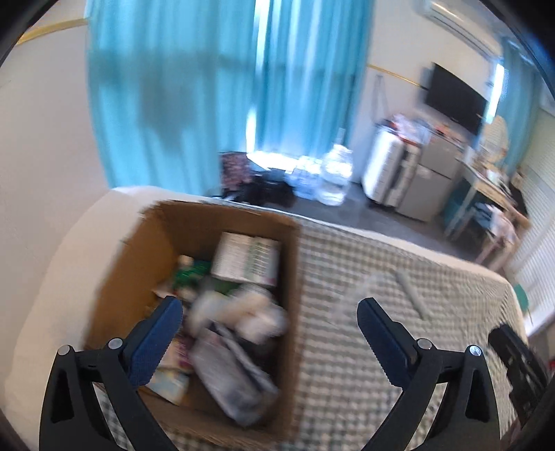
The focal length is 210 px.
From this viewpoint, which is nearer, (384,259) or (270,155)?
(384,259)

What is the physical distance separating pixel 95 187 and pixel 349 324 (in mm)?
717

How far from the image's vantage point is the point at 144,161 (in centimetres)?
71.8

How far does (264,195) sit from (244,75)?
1026 millimetres

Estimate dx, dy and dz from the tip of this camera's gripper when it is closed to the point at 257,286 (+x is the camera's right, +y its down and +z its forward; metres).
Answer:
(-0.015, 0.030, 0.146)

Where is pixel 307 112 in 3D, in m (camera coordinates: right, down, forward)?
(0.352, -1.140, 1.702)

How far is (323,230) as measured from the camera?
0.437m

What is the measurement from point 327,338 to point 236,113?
5.678 feet

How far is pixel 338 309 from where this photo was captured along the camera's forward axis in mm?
353

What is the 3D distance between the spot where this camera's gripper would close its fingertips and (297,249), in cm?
13.8

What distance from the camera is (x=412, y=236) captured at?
4.861ft

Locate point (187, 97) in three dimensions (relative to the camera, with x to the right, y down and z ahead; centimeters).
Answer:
(-37.4, -63.5, 77.2)

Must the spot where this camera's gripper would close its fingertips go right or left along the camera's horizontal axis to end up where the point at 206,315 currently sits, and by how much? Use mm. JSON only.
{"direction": "left", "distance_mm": 80}

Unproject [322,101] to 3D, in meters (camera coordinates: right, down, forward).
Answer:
(0.469, -1.208, 1.584)

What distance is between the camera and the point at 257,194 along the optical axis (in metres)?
1.478

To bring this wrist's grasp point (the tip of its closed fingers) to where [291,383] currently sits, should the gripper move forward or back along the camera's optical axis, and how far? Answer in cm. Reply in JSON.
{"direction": "forward", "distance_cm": 3.9}

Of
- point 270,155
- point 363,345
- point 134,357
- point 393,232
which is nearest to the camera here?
point 134,357

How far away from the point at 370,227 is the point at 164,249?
1.511 metres

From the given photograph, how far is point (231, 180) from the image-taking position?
151.1cm

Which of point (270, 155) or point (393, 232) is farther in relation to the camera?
point (270, 155)

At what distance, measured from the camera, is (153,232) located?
0.283 m

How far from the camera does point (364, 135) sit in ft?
5.384

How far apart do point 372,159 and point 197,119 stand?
1458 millimetres

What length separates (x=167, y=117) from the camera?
0.711 m

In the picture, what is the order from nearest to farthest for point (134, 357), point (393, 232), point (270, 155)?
point (134, 357)
point (393, 232)
point (270, 155)

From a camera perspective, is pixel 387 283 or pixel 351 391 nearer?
pixel 351 391

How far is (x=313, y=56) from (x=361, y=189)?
1.329 meters
